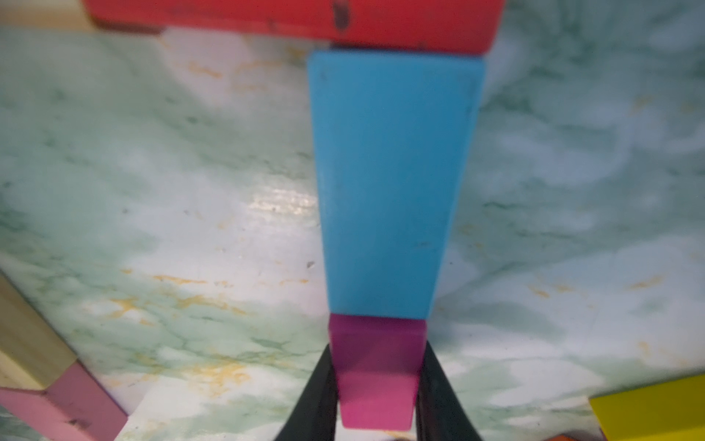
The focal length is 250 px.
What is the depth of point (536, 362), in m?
0.098
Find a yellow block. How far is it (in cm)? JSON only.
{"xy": [640, 423], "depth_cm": 9.5}
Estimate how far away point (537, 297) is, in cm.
8.0
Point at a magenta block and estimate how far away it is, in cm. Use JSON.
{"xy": [378, 346], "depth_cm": 7.1}
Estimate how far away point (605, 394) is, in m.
0.106
